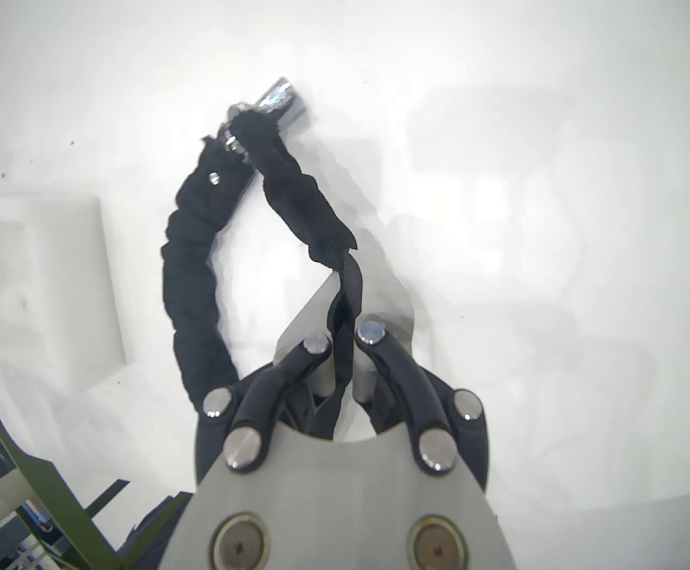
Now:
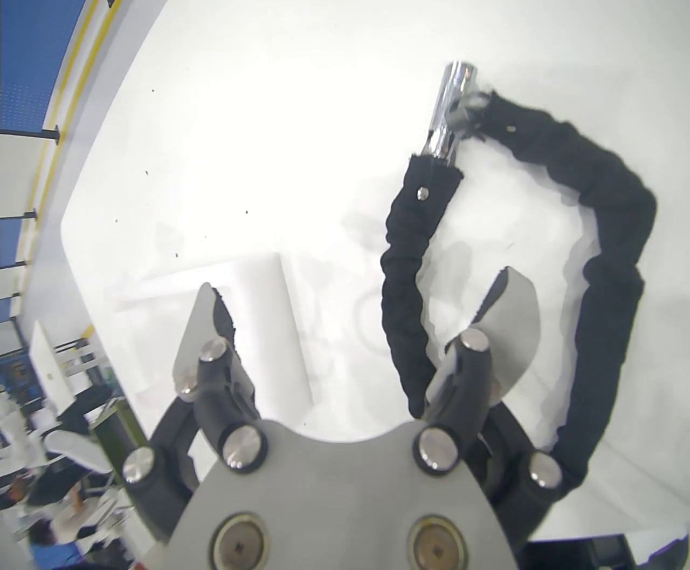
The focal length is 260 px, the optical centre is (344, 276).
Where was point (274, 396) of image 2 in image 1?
[67, 350]
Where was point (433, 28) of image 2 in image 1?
[267, 5]
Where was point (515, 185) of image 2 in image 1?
hidden
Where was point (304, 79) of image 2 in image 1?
[146, 16]
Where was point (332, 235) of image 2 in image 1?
[150, 196]
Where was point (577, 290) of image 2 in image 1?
hidden
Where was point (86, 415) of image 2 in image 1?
out of view
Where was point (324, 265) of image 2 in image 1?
[141, 226]
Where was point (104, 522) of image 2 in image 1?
out of view
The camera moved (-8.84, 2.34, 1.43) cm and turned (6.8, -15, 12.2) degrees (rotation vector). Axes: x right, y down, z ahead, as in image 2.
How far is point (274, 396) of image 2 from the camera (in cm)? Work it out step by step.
Match in image 1: (67, 350)
Lens distortion: too large to triangulate
Estimated depth ~ 21.2 cm
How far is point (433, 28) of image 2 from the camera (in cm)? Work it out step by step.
Match in image 1: (267, 5)
Lens distortion: too large to triangulate
Estimated depth ~ 14.7 cm
